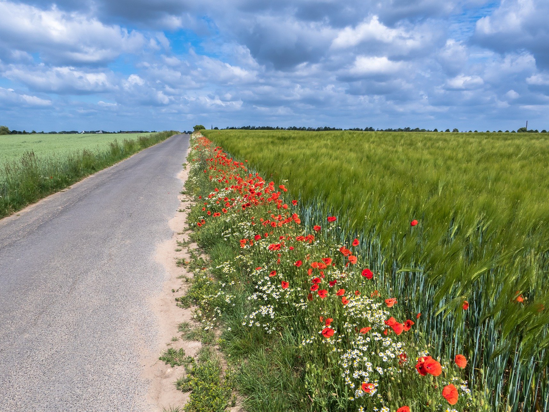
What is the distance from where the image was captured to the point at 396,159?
8.23 metres

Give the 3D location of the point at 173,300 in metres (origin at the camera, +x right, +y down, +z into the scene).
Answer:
(-1.41, 1.31, 4.13)

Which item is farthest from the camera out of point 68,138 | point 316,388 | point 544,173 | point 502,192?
point 68,138

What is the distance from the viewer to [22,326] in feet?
11.3

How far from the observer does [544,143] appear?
1594 cm

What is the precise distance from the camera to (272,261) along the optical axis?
152 inches

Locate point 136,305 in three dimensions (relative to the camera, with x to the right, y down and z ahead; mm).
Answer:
(-1840, 1325, 3936)

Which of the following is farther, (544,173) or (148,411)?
(544,173)

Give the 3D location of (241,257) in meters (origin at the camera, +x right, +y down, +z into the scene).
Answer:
(-0.50, 0.78, 4.55)

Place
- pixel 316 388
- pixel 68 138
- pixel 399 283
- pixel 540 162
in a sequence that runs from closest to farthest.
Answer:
pixel 316 388, pixel 399 283, pixel 540 162, pixel 68 138

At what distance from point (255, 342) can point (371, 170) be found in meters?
4.53

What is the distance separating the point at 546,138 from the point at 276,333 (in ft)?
94.5

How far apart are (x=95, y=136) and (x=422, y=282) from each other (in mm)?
64270

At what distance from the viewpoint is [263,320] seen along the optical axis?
329 cm

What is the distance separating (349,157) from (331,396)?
634 cm

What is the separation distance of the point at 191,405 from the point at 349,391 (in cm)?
132

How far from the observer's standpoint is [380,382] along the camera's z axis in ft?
6.73

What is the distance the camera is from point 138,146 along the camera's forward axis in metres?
30.7

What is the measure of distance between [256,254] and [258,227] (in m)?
0.76

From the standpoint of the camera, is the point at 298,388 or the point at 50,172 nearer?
the point at 298,388

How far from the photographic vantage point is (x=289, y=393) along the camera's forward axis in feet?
7.84

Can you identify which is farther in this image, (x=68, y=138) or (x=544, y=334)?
(x=68, y=138)

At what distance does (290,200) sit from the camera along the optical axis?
5420mm
